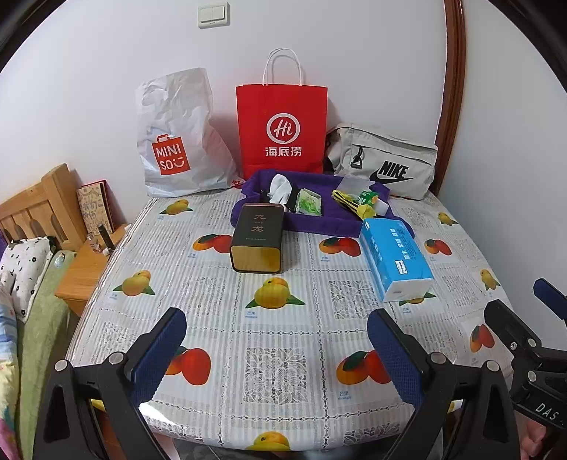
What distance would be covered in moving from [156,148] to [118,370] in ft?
1.73

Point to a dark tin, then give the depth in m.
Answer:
(259, 239), 0.346 m

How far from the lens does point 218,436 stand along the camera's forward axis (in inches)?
6.60

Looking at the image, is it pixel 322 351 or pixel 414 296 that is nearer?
pixel 322 351

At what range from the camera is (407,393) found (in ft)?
0.20

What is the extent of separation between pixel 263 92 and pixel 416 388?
58.5 centimetres

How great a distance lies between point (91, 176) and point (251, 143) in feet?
2.20

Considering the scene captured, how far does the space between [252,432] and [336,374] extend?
0.13 meters

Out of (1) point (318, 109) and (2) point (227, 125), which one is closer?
(1) point (318, 109)

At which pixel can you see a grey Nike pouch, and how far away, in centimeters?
[386, 164], 56.3 centimeters

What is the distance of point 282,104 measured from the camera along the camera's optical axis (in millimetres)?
500

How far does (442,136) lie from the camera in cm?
64.4

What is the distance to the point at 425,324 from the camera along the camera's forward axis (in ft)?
0.95

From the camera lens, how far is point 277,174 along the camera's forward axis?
541 millimetres

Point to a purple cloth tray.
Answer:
(317, 221)

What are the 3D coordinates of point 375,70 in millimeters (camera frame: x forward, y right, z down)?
(541, 291, -510)

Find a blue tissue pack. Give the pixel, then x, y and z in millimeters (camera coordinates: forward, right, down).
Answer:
[395,261], at (322, 176, 48)

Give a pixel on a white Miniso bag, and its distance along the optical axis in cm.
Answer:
[178,138], 43.9 cm

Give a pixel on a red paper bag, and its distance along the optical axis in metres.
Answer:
(282, 131), 0.545 metres

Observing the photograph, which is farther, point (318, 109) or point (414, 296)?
point (318, 109)

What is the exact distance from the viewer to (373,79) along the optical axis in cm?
56.1

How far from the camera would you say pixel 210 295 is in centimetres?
33.3

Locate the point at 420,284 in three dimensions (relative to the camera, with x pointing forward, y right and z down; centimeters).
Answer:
(30.7, 22.1, 8.4)
